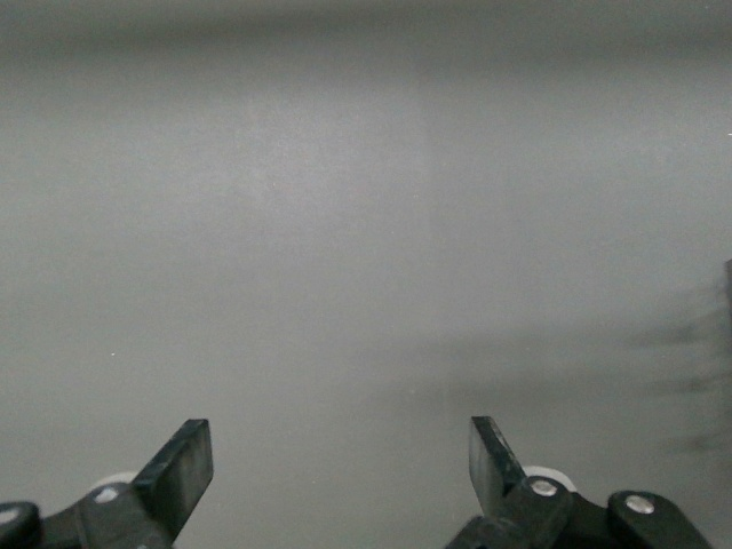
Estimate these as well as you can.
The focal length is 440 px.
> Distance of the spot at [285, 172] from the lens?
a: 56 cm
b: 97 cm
a
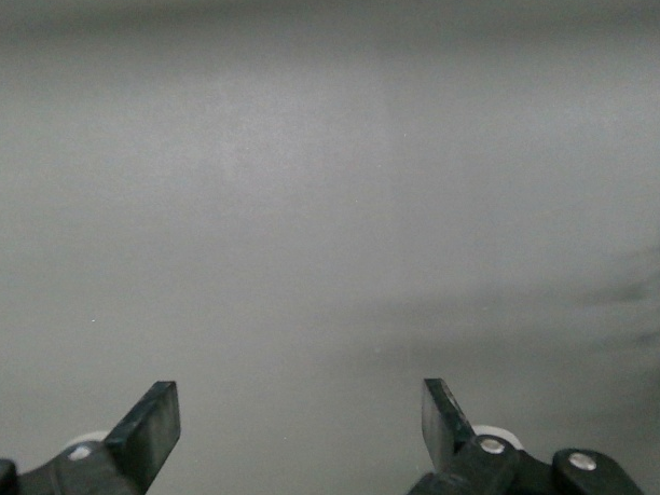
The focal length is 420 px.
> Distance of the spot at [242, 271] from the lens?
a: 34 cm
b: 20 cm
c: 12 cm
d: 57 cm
d
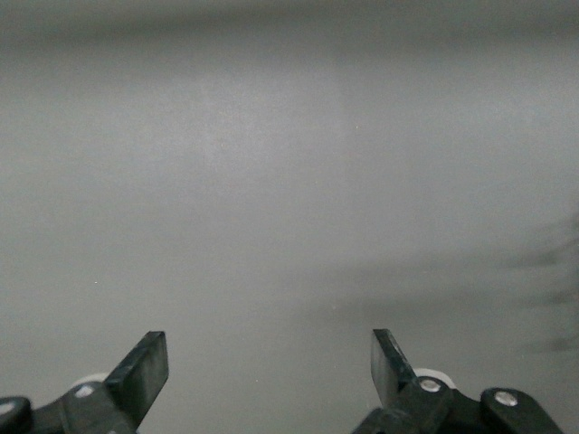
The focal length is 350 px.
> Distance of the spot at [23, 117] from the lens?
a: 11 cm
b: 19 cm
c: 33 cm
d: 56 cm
d
